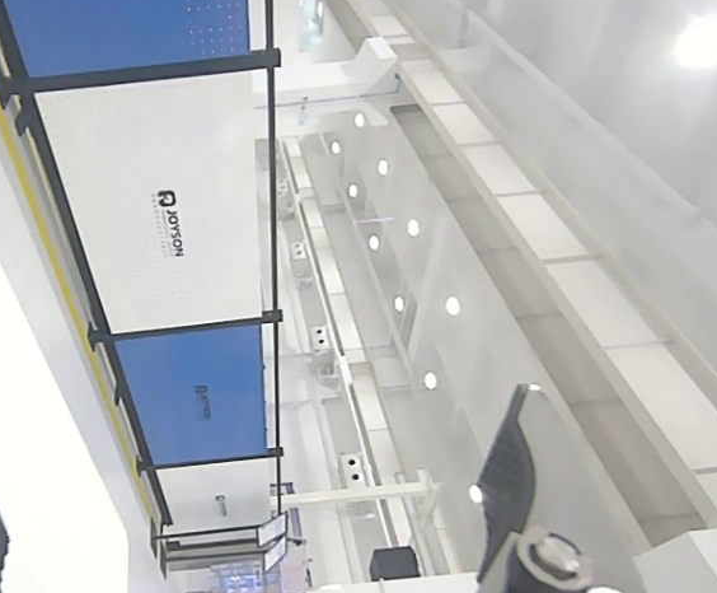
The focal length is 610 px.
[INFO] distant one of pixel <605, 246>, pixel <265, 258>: Pixel <605, 246>.
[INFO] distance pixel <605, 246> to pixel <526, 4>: 2.10 m.
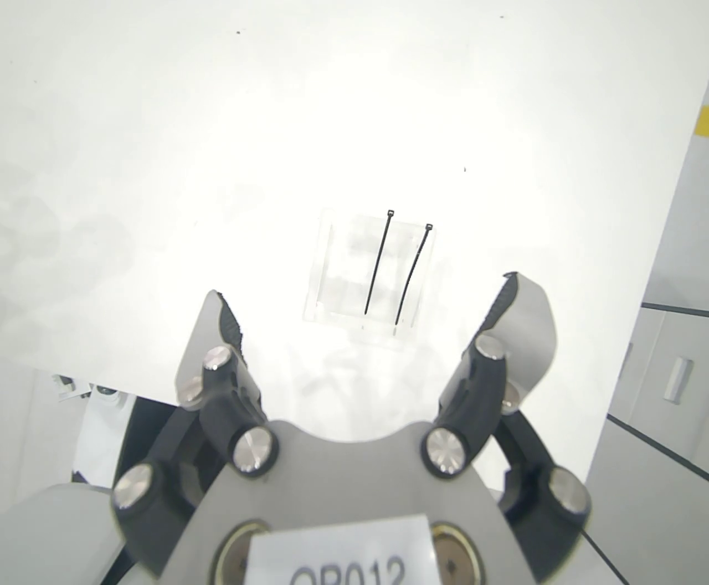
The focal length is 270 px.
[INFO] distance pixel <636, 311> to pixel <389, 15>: 0.35 m.
